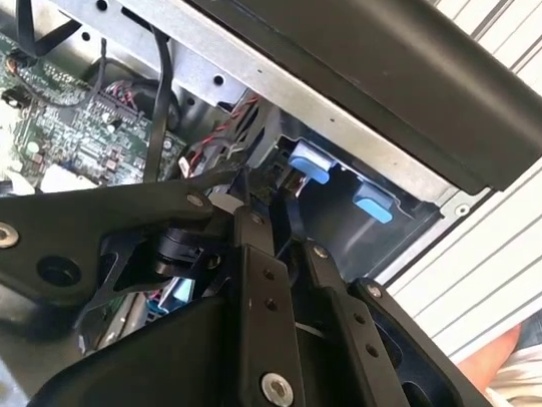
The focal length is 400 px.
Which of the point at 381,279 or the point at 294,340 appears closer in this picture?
the point at 294,340

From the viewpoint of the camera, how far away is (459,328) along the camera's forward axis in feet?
1.391

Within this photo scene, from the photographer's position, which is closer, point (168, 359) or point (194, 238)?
point (168, 359)

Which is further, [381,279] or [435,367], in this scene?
[381,279]

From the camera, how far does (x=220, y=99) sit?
0.198 meters

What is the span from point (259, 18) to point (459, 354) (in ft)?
1.485

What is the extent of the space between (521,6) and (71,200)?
12.06 inches

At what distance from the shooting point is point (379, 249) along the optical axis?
0.184m

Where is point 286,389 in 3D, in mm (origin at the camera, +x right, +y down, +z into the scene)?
(2, 31, 65)

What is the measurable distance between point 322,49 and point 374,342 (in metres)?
0.083

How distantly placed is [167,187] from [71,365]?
2.21 inches

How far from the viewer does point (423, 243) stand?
0.521 feet

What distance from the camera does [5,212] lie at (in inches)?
2.79

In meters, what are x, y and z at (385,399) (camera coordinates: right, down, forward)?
(0.021, 0.036, 0.071)

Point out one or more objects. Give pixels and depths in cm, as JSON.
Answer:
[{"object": "disk", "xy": [312, 160], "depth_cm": 15.2}]

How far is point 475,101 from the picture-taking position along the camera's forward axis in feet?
0.425

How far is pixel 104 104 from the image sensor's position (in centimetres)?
27.5

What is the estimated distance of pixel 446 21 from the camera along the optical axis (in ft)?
0.408
